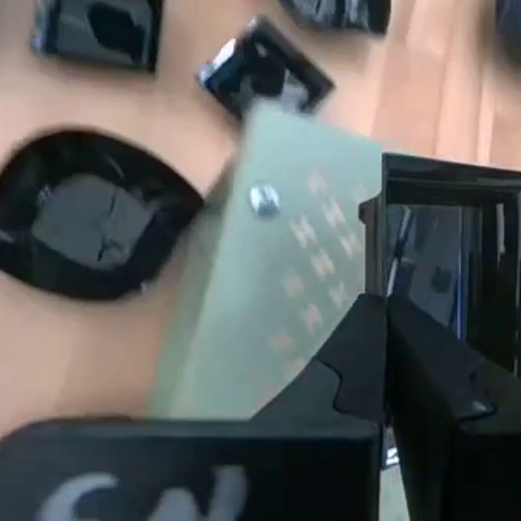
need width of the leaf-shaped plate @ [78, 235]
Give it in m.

0.089 metres

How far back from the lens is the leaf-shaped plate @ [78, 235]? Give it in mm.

250 millimetres

